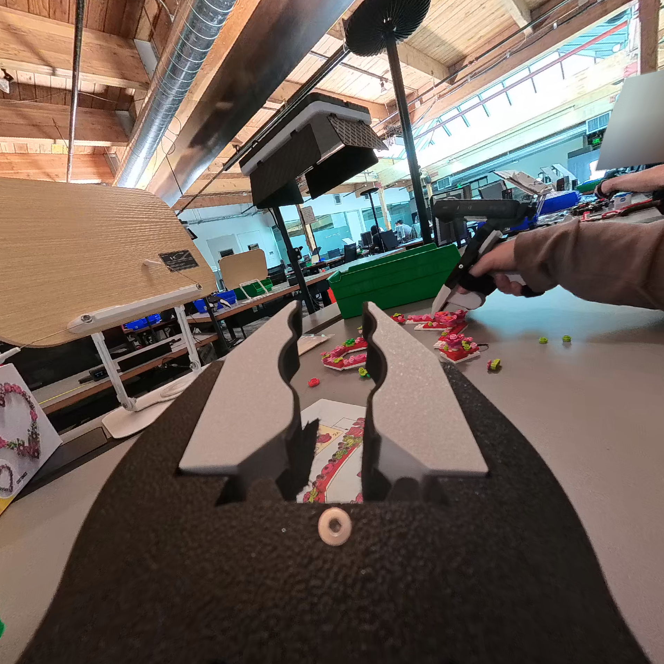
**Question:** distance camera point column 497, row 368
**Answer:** Roughly 11.3 inches.

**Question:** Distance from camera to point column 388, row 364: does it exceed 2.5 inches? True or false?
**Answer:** True

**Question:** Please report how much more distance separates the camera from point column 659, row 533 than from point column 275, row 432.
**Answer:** Depth difference is 2.2 inches.

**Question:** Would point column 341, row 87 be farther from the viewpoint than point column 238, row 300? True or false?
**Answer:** True

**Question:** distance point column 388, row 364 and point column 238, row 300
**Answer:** They're about 92.5 inches apart.

